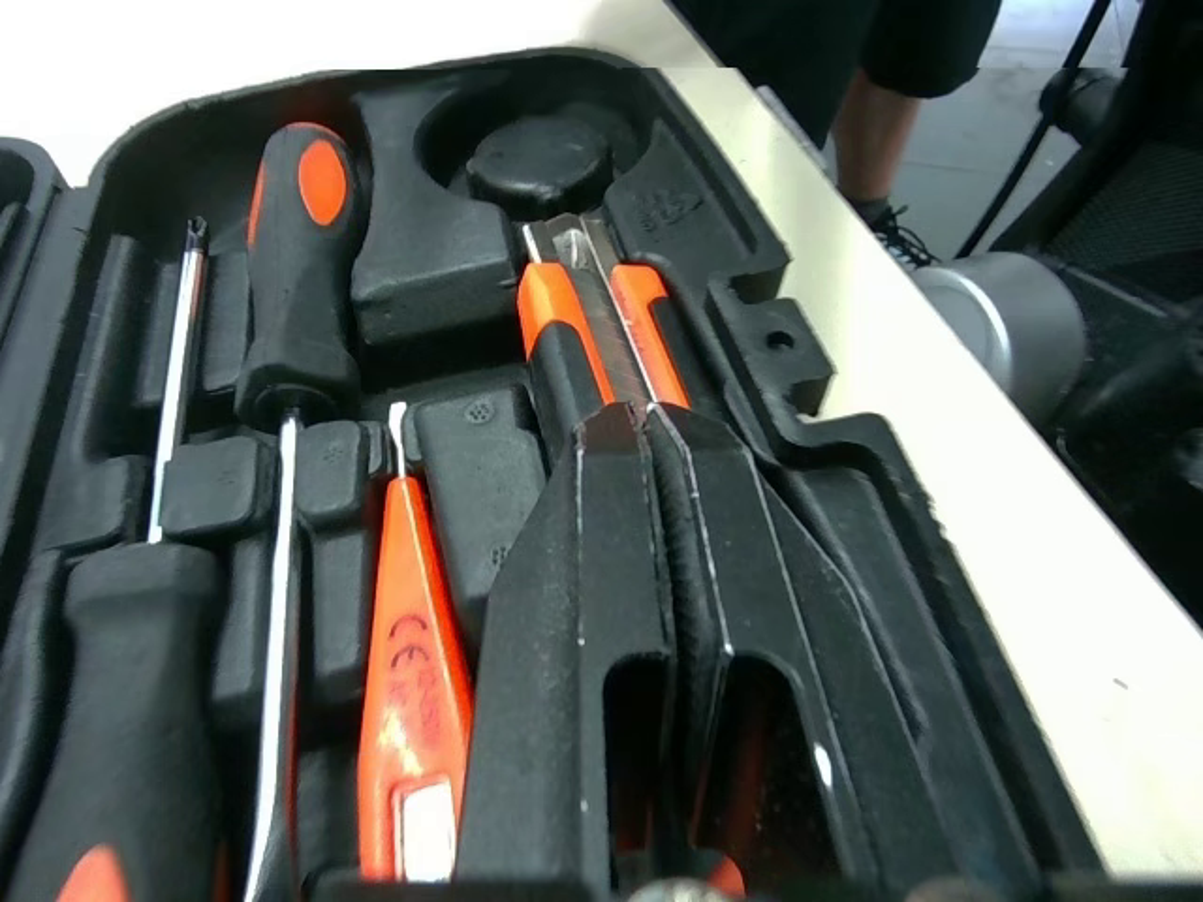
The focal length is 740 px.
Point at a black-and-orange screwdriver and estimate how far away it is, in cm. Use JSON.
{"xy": [416, 733], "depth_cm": 10.1}
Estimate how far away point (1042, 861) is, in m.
0.09
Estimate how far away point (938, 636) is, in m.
0.10
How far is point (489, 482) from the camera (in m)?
0.12
